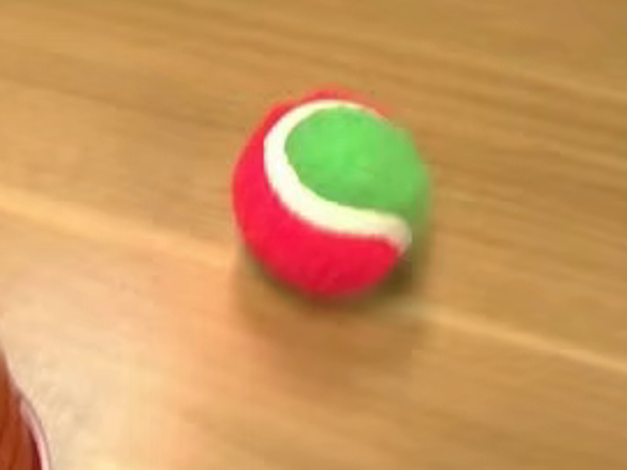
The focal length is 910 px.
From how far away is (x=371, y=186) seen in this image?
27.8 centimetres

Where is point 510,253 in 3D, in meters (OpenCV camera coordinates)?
(0.074, 0.006, 0.346)

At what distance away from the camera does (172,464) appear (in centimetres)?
26.6

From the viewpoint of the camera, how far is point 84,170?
33.4cm

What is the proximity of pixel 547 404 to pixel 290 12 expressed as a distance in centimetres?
21.7

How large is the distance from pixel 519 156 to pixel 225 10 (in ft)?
0.49

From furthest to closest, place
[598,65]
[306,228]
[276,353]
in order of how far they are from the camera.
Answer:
1. [598,65]
2. [276,353]
3. [306,228]

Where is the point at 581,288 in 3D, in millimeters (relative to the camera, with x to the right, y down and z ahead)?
(99, 19, 342)

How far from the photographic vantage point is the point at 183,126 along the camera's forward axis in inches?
14.14

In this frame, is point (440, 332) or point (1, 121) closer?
point (440, 332)

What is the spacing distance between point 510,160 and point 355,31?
0.324ft

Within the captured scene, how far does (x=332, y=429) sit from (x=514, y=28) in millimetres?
249

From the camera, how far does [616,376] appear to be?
1.042 ft

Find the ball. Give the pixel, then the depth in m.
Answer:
(332,197), 0.275 m

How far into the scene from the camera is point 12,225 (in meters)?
0.31

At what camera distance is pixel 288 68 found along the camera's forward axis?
0.40m

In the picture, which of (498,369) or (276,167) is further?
(498,369)

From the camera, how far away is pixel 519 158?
0.38 metres
